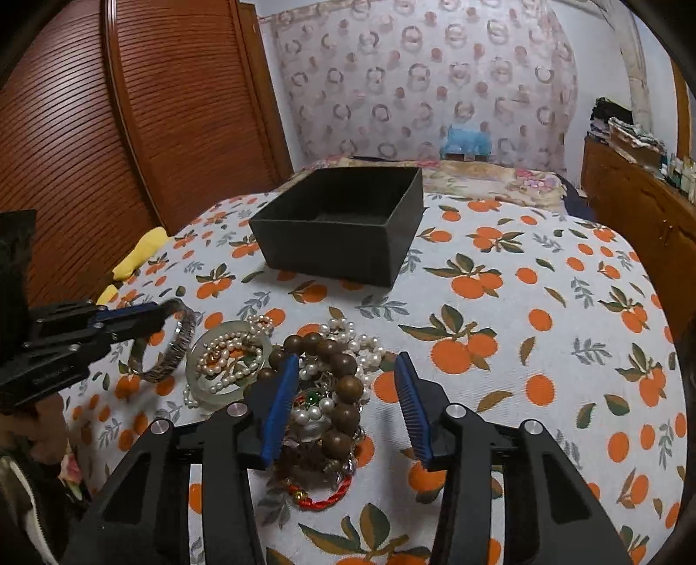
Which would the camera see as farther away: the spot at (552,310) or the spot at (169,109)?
spot at (169,109)

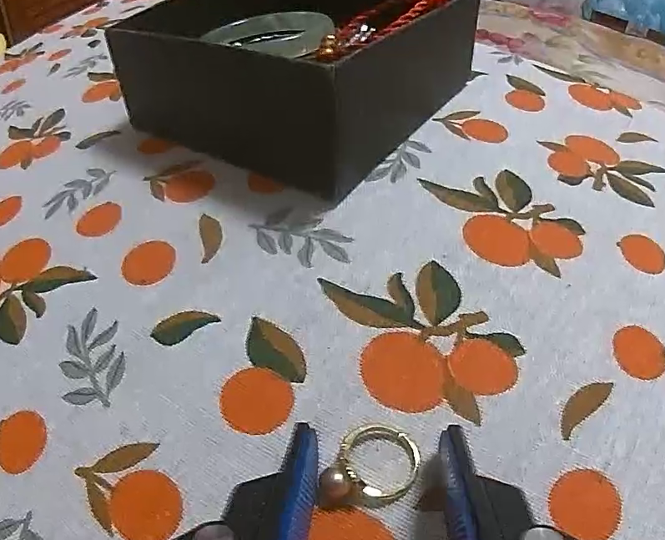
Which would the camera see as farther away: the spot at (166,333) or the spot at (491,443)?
spot at (166,333)

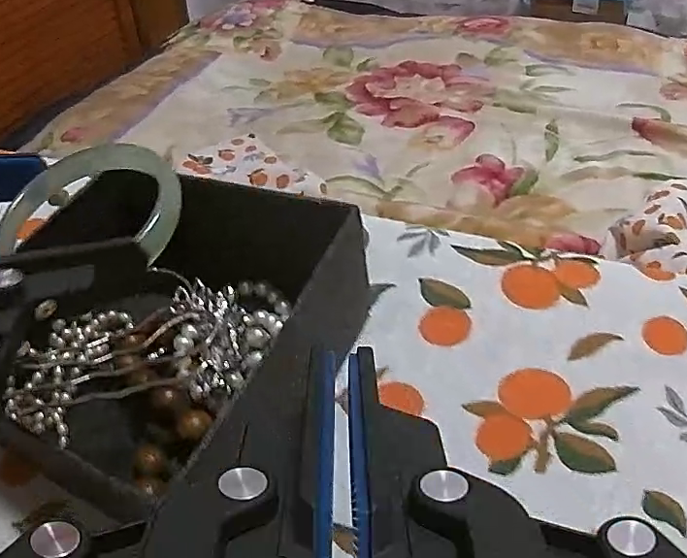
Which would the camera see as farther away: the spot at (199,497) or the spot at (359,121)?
spot at (359,121)

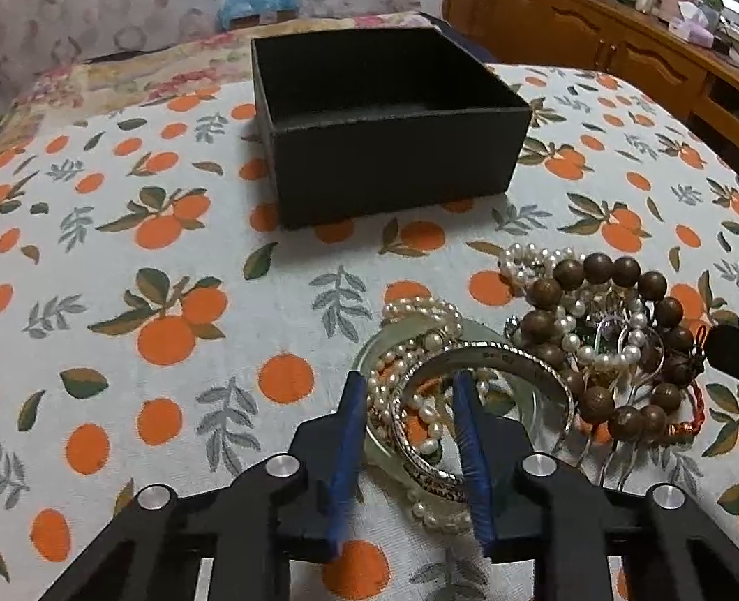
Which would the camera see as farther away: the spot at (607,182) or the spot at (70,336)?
spot at (607,182)

